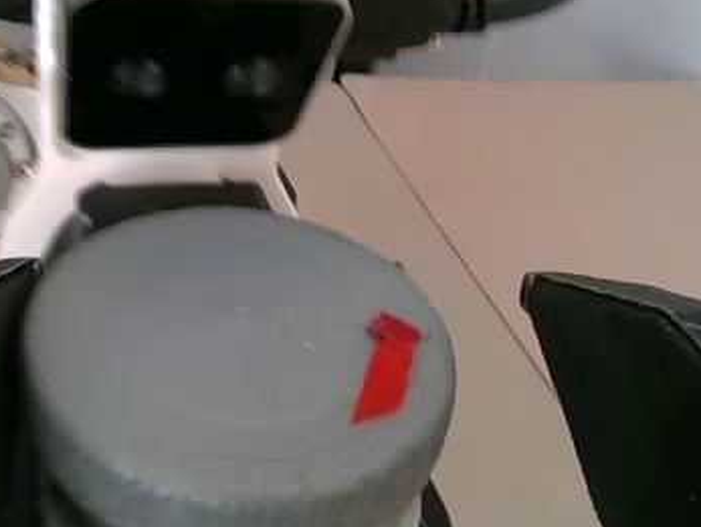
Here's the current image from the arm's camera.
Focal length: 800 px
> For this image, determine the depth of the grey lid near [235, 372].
3.2 inches
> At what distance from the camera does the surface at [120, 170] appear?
5.4 inches
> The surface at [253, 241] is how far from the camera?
4.0 inches
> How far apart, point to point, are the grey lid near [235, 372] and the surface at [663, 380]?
1.6 inches
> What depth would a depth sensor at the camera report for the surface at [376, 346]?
3.4 inches
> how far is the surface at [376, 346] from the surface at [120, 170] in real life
2.8 inches
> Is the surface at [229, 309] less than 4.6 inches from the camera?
Yes
